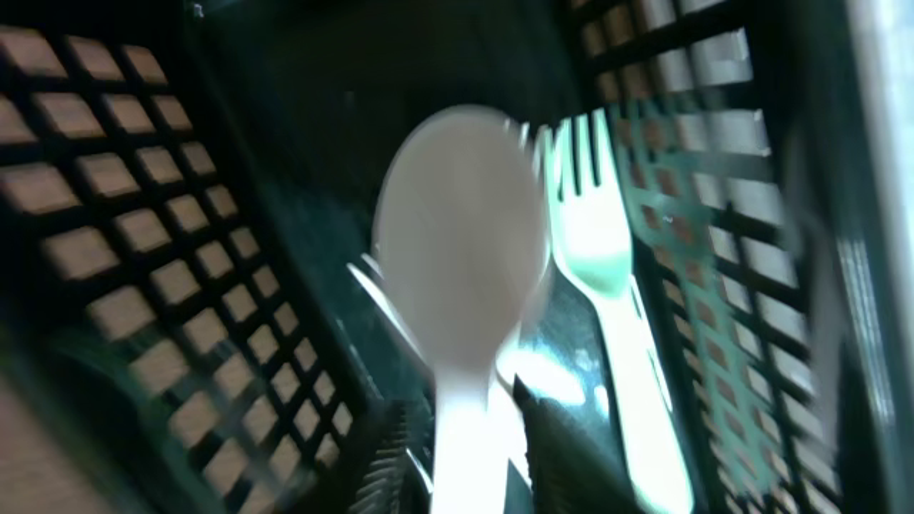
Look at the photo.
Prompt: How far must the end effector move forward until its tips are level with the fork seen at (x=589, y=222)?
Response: 2.4 inches from the fingertips.

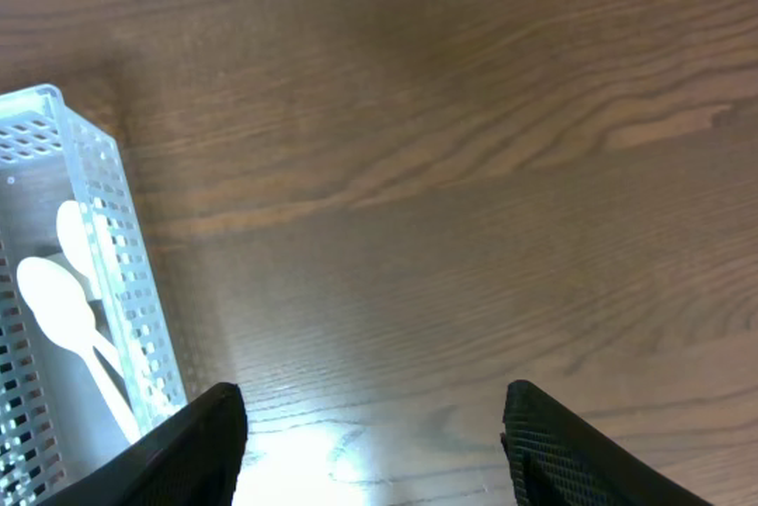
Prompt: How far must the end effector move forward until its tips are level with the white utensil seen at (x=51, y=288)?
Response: 9.3 inches from the fingertips.

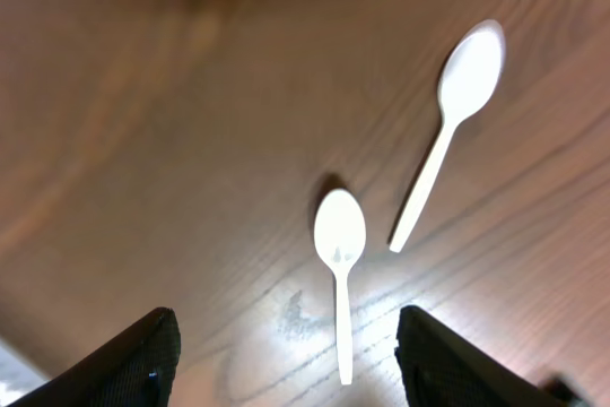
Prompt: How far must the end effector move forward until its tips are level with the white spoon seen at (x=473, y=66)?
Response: 7.7 inches from the fingertips.

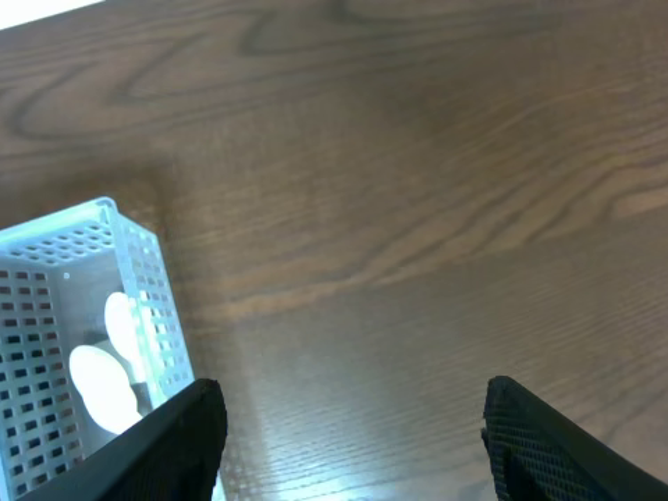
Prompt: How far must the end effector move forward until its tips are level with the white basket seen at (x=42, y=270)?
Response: 11.1 inches from the fingertips.

